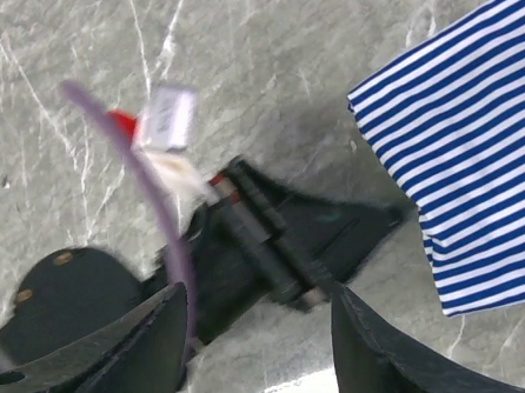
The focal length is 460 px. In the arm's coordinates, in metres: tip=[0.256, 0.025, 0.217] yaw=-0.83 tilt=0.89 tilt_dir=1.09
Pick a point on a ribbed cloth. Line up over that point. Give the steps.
Ribbed cloth: at (503, 122)
Where the gripper would land: (363, 255)
Error right in the image ≈ 0.079 m
Error up in the image ≈ 0.085 m
Image right, in the arm's axes = (cos(yaw), sin(yaw)) = (cos(-0.83), sin(-0.83)) = (0.675, -0.738)
Image up, in the arm's axes = (-sin(yaw), cos(yaw)) = (0.738, 0.675)
Move = error right × image right + error up × image up = 0.079 × (0.675, -0.738) + 0.085 × (0.738, 0.675) = (0.116, -0.001) m
Target = tip + move = (0.256, 0.025) + (0.116, -0.001) = (0.372, 0.024) m
Distance to move = √(0.116² + (-0.001)²) = 0.116 m
Lined up before the move (within 0.02 m)? 0.116 ≥ 0.02, so no
